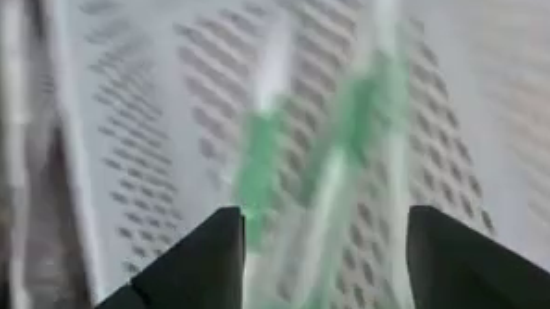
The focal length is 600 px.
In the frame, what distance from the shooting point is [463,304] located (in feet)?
0.27

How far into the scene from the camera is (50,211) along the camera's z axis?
0.21m

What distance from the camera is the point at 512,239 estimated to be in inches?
8.94

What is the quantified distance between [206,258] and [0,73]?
0.14m

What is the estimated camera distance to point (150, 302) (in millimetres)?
70

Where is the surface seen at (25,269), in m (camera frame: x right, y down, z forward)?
(-0.088, 0.040, 0.211)

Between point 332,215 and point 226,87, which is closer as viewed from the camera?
point 332,215

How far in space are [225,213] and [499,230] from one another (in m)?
0.16

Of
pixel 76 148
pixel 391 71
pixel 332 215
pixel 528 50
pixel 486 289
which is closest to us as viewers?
pixel 486 289

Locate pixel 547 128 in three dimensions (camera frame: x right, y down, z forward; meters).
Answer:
(0.087, -0.008, 0.193)

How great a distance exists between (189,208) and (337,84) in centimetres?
7.9

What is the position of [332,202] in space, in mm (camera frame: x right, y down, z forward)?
(20, 17, 215)

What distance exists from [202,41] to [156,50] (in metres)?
0.02

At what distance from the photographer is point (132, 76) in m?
0.23

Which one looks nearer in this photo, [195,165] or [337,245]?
[337,245]

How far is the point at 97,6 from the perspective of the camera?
20.9cm

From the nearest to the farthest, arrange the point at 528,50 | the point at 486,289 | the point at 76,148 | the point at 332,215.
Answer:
1. the point at 486,289
2. the point at 76,148
3. the point at 528,50
4. the point at 332,215

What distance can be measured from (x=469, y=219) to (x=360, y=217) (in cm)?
4.1

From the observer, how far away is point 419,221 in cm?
10.0

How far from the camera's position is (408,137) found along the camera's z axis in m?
0.24

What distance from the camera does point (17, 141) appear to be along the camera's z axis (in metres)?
0.20

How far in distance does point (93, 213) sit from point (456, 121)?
0.481 ft
